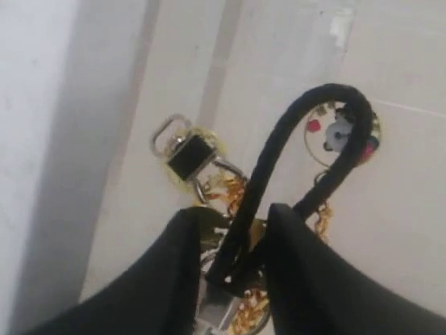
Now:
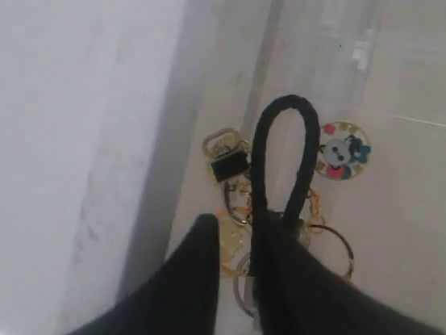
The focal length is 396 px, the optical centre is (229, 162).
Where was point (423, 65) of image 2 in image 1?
[406, 42]
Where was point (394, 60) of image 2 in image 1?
[375, 36]
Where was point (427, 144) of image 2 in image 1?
[409, 129]
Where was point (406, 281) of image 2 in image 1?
[384, 277]
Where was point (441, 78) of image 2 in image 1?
[425, 57]
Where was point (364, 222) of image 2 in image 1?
[341, 214]
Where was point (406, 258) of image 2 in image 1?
[384, 253]
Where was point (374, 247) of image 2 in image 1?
[351, 241]
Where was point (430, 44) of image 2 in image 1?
[414, 19]
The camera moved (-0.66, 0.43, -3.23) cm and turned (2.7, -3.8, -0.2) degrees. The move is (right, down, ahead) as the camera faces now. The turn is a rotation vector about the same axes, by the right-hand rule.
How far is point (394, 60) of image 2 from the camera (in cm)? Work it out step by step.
In image 1: (375, 36)
Lens distortion: small
With the camera's turn undone = (375, 36) rotated by (-2.7, 3.8, 0.2) degrees = (404, 54)
Parallax in x = 404 - 394 = 10 px
Pixels from centre = 404 - 229 = 175 px
Depth = (focal length × move right - pixels from centre × move ahead) / parallax = (396 × (-0.66) - 175 × (-3.23)) / 10 = (-261.36 - (-565.25)) / 10 = 303.89 / 10 = 30.4 cm
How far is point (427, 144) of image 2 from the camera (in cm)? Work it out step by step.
In image 1: (409, 129)
Lens distortion: small
With the camera's turn undone = (409, 129) rotated by (-2.7, 3.8, 0.2) degrees = (441, 148)
Parallax in x = 441 - 427 = 14 px
Pixels from centre = 441 - 229 = 212 px
Depth = (focal length × move right - pixels from centre × move ahead) / parallax = (396 × (-0.66) - 212 × (-3.23)) / 14 = (-261.36 - (-684.76)) / 14 = 423.4 / 14 = 30.2 cm
